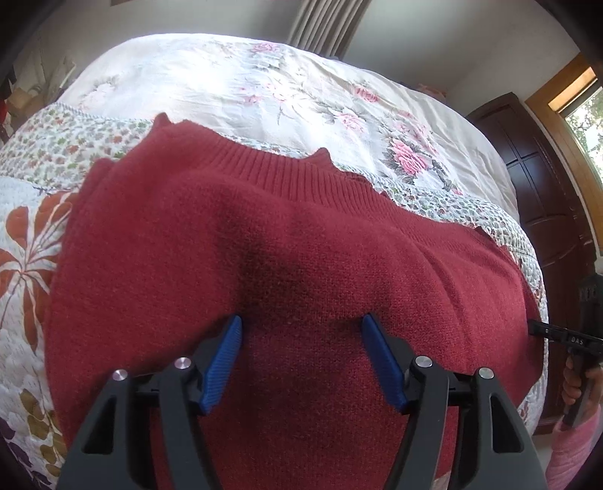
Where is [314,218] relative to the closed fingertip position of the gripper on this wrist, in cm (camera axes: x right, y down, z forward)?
(0.8, -5.9, 1.5)

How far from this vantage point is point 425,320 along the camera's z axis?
12.3 cm

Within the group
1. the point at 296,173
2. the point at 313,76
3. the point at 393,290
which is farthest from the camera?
the point at 313,76

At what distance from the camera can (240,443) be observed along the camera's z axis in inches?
3.29

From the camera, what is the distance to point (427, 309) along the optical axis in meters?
0.127

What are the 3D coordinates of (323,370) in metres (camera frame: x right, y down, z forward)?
(0.011, 0.056, 0.104)

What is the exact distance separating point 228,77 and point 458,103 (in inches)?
63.18

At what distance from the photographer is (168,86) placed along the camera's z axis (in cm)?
43.6

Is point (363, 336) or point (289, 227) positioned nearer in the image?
point (363, 336)

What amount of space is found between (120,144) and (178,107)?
1.163 feet

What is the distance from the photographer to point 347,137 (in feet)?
1.756

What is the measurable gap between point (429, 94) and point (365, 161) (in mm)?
1339

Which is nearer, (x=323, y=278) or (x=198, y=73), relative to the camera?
(x=323, y=278)

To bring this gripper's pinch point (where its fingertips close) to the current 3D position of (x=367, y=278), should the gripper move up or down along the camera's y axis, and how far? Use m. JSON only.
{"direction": "up", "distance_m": 0.022}

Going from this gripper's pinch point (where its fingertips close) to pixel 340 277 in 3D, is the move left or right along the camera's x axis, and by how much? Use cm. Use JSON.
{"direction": "right", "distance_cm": 2.1}

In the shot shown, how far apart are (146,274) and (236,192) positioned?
0.069 meters

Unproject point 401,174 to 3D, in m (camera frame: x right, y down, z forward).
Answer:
(0.254, -0.209, 0.524)

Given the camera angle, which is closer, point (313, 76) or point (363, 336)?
point (363, 336)

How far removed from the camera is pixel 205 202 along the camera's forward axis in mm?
118

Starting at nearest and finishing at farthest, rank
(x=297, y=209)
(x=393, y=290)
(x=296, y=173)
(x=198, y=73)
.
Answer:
(x=393, y=290) < (x=297, y=209) < (x=296, y=173) < (x=198, y=73)

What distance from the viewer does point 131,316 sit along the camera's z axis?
8.4cm

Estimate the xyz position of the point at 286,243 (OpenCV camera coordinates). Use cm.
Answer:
(-0.8, -0.7, 12.4)

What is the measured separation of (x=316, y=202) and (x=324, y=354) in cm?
11.6

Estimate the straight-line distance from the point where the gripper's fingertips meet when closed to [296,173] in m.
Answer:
0.124

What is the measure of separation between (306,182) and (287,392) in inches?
6.25

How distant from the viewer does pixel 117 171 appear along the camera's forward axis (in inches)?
3.91

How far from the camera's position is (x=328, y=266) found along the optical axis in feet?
0.405
